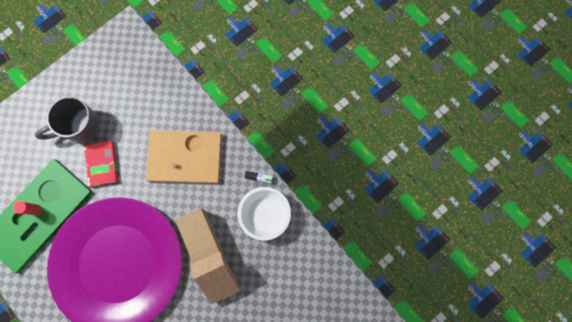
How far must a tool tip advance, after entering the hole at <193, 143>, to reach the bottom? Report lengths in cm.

0.9

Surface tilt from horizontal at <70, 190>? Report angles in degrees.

0

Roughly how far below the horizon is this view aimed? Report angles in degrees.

79

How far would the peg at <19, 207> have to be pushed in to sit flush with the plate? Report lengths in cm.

5.4

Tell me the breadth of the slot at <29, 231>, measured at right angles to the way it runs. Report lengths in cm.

1.2

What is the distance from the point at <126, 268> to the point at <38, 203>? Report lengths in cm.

19.7

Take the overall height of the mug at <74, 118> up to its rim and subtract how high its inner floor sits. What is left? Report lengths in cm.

5.6

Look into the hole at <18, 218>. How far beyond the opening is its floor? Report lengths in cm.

1.2

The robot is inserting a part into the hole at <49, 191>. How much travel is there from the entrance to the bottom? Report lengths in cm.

0.4

